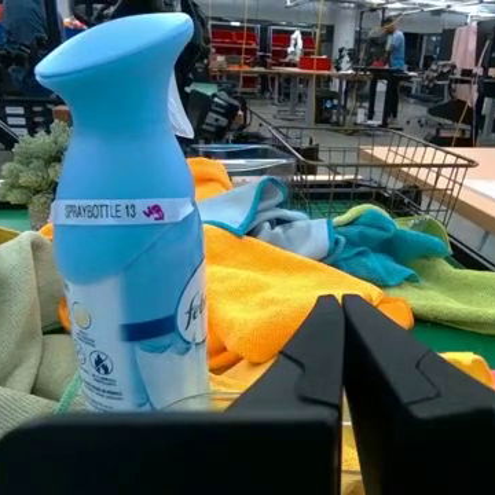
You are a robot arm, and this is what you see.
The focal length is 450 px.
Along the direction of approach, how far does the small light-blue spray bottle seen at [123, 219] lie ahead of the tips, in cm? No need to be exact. roughly 6 centimetres
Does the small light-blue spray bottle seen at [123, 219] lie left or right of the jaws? left
